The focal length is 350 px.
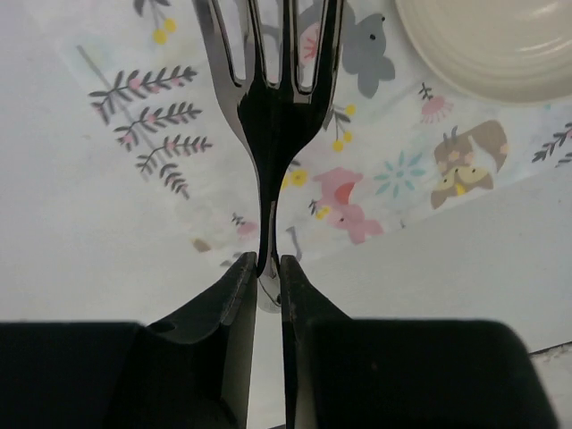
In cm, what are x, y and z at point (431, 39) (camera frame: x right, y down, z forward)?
(9.4, -11.4, 21.8)

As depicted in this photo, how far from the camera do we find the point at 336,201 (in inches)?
10.89

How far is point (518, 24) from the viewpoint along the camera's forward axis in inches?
8.50

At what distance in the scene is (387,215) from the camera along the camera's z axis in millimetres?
285

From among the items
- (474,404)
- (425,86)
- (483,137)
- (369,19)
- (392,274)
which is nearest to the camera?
(474,404)

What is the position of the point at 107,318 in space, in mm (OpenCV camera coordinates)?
(-165, 93, 328)

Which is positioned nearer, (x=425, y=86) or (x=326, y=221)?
(x=425, y=86)

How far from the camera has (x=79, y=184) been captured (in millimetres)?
259

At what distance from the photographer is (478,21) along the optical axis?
8.44 inches

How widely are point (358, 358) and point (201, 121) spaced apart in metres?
0.23

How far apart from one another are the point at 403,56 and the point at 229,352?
0.22m

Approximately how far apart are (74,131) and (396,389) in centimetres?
27.0

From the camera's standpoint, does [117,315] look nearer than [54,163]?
No

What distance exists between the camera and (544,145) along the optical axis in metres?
0.26

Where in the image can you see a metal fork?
(273, 98)

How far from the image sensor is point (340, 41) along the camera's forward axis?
0.22m

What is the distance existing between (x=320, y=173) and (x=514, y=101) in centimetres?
14.1

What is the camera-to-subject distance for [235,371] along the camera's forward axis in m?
0.08
